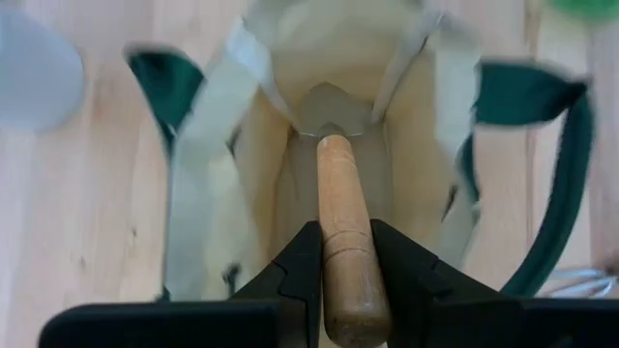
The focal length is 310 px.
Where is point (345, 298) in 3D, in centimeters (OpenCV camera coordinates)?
(0.8, 2.9, 7.4)

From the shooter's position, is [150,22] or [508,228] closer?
[508,228]

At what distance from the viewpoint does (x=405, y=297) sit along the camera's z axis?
69mm

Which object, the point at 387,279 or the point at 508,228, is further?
the point at 508,228

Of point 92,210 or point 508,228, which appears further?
point 92,210

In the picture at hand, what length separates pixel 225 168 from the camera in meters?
0.135

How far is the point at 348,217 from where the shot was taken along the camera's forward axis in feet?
0.312

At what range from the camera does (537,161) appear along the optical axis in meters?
0.247

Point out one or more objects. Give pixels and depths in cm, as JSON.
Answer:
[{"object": "trowel", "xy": [340, 193], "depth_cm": 10.5}]

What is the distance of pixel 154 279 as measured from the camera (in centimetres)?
25.7

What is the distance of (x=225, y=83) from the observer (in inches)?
5.11

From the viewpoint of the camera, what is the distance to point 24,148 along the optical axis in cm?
28.0

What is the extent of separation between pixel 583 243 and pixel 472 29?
192 millimetres

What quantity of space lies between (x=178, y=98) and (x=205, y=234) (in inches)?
2.20

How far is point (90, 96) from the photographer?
0.282 metres

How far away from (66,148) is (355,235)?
301mm

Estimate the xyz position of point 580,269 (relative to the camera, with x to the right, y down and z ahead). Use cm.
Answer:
(20.4, 7.0, 23.5)

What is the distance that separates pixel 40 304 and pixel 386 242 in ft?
1.040
